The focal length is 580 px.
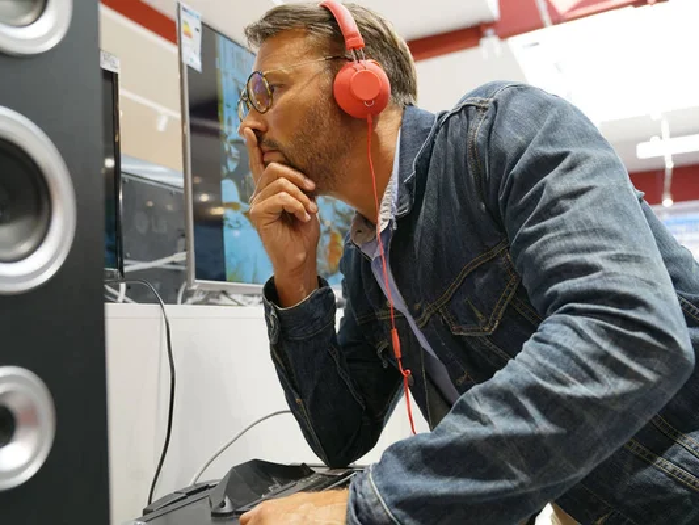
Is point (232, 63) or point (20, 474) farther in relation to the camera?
point (232, 63)

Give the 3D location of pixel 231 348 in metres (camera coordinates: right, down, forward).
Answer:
(-0.25, 0.18, 1.23)

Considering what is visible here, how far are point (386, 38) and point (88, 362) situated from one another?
86 cm

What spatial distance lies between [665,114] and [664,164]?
1.63 meters

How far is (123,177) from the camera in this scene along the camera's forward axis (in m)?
1.24

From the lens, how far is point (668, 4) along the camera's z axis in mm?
2741

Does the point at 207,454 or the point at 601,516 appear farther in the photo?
the point at 207,454

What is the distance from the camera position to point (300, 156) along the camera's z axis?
98cm

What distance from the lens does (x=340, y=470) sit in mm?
905

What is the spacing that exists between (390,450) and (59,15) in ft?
1.44

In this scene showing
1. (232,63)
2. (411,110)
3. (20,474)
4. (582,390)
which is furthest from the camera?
(232,63)

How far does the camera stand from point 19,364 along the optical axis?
0.34m

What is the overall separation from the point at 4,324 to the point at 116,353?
63cm

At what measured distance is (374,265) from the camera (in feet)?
3.00

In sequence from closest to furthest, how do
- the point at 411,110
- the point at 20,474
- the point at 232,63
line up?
1. the point at 20,474
2. the point at 411,110
3. the point at 232,63

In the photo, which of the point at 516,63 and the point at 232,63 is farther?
the point at 516,63

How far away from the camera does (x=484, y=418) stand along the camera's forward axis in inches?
19.7

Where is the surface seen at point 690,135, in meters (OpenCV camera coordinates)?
(3.01, -1.12, 5.13)

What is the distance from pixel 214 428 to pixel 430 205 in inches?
25.6

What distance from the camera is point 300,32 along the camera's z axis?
3.23 ft

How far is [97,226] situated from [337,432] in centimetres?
68

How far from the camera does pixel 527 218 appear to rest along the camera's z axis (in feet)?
2.05

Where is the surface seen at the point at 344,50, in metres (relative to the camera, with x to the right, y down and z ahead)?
(-0.01, -0.36, 0.99)
